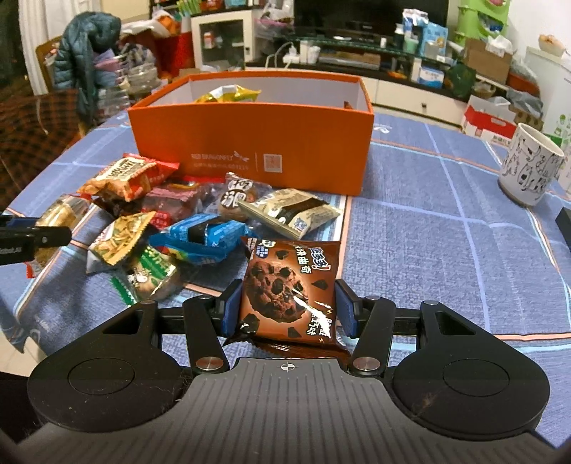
Taking depth into account, the spot at pixel [69, 261] and the spot at pixel [237, 289] are 0.255 meters apart.
The range from the camera to the spot at pixel [384, 127] is 0.459 meters.
In camera coordinates, the spot at pixel [416, 211] has a depth of 0.288 meters.
Between the spot at pixel [102, 235] and the spot at pixel [237, 289], the greater distance from the camera belongs to the spot at pixel [102, 235].
